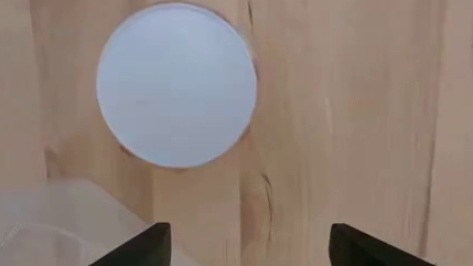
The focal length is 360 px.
### How would you describe where the white-capped medicine bottle is, relative to the fingers, on all three gripper axes? Give it in inches.
left 0.9 inches, then up 1.8 inches, then forward 0.2 inches

